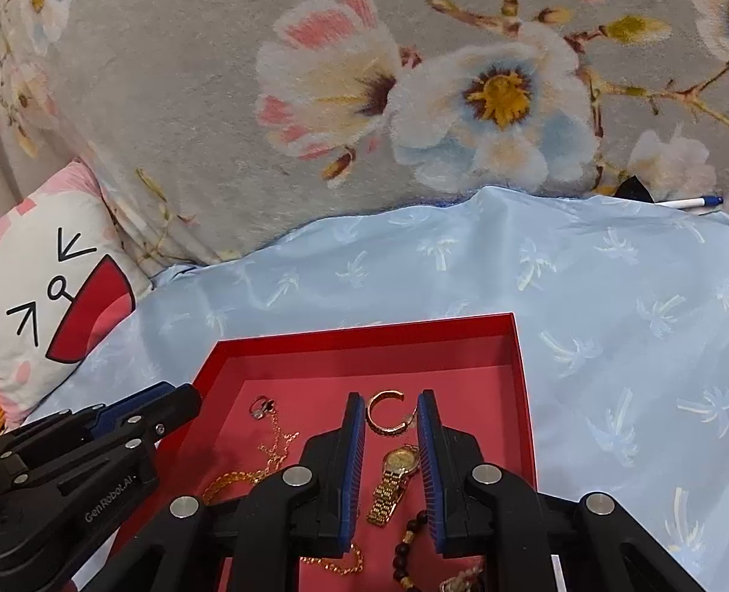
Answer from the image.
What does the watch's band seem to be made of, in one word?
Metal

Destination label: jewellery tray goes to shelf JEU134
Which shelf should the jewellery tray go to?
The jewellery tray should go to shelf JEU134.

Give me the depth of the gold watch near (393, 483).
approx. 199 mm

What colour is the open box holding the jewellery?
The open box is red.

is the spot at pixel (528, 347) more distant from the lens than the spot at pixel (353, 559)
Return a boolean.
true

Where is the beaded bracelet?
The beaded bracelet is in the box, near the watch.

